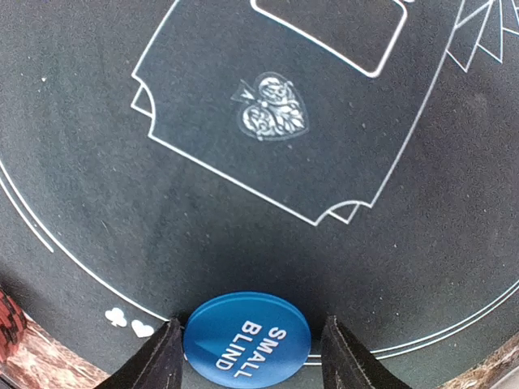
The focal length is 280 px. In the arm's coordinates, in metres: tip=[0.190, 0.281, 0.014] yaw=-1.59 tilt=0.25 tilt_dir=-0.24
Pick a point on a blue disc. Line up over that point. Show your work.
Blue disc: pixel (247, 339)
Spot straight below the gripper: (253, 336)
Offset right in the picture ≈ -0.002 m
Offset up in the picture ≈ 0.002 m
Picture right, in the arm's axes = (cos(yaw), sin(yaw)) = (cos(-1.59), sin(-1.59)) = (-0.019, -1.000)
Picture up, in the arm's axes = (-sin(yaw), cos(yaw)) = (1.000, -0.019)
Move = offset right × picture right + offset up × picture up = -0.002 × (-0.019, -1.000) + 0.002 × (1.000, -0.019) = (0.002, 0.002) m
New position = tip + move = (0.190, 0.281) + (0.002, 0.002) = (0.192, 0.283) m
Length of the move = √(0.002² + 0.002²) = 0.003 m
Lined up before moving (within 0.02 m)? 0.003 < 0.02, so yes
